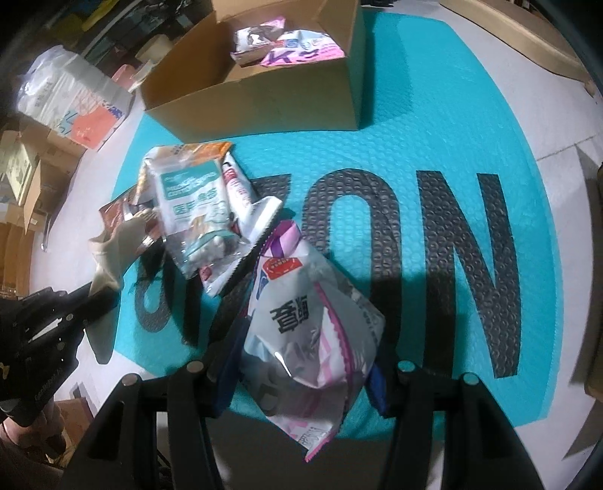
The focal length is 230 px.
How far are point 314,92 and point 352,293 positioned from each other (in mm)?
164

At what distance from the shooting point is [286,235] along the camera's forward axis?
0.367 feet

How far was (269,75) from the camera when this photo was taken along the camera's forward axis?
0.450ft

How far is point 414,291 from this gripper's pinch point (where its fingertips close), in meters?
0.091

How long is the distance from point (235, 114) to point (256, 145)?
0.044 meters

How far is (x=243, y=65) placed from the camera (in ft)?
0.862

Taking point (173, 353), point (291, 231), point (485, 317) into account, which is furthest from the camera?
point (173, 353)

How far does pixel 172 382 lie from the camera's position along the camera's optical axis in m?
0.064

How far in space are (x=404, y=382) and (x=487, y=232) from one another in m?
0.155

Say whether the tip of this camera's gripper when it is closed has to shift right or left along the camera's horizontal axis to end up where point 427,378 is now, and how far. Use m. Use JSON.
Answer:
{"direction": "right", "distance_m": 0.044}

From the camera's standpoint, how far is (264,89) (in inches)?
6.13

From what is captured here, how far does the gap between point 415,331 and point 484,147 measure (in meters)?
0.189

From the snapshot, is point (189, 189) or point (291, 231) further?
point (189, 189)

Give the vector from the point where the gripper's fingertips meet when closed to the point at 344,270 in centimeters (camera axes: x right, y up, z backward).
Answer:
(3.4, 2.8, -4.9)

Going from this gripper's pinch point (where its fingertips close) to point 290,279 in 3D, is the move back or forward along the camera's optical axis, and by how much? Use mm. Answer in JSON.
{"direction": "back", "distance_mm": 35}

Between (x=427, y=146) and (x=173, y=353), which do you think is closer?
(x=427, y=146)

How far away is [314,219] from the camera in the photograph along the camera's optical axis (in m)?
0.193

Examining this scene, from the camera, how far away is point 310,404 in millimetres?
79

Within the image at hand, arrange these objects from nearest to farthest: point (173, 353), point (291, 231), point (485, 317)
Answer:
point (291, 231) < point (485, 317) < point (173, 353)

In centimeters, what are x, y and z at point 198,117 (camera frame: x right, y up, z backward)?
(-11.1, 15.6, -20.2)

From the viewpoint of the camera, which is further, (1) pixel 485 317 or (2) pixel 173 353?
(2) pixel 173 353

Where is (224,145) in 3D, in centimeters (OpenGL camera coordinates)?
(-8.6, 13.1, -23.3)

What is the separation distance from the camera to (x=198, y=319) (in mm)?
212

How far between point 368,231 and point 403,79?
0.202 meters

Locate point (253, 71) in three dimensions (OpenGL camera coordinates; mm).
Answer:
(-69, 283, -257)

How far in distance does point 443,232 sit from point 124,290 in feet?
1.259

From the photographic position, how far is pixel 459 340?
138 millimetres
